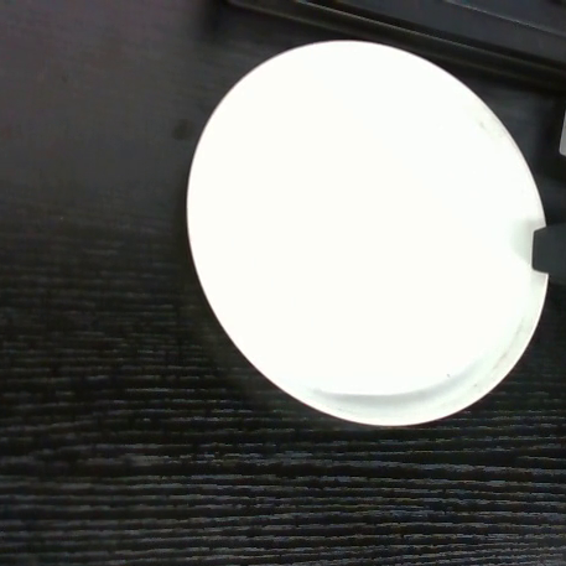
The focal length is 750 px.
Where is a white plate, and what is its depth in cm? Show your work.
Pixel: (365, 213)
Edge pixels: (279, 56), (456, 410)
Apparent size = sqrt((456 - 279)^2 + (410 - 56)^2) = 396 px
Actual size ≈ 19.8 cm
Distance = focal length * actual size / apparent size = 750 * 19.8 / 396 = 37.5 cm
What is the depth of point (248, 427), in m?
0.34
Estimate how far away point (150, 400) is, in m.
0.33
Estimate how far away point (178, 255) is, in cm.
34.8
